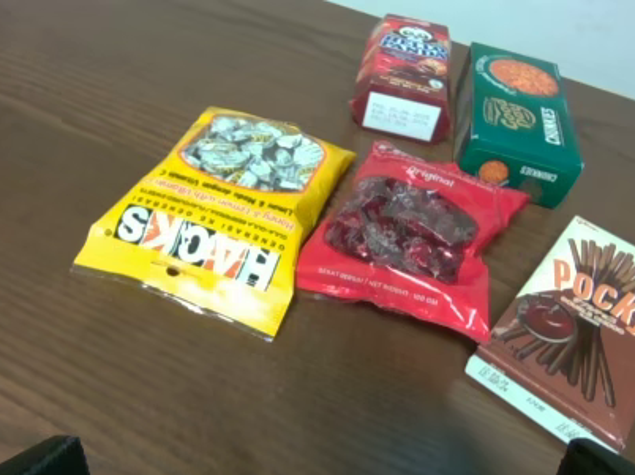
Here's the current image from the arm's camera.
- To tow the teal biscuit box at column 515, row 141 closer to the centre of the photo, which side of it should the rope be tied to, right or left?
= left
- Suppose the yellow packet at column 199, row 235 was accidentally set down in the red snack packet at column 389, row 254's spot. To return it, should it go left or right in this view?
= left
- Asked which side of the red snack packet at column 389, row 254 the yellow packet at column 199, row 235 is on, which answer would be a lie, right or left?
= right
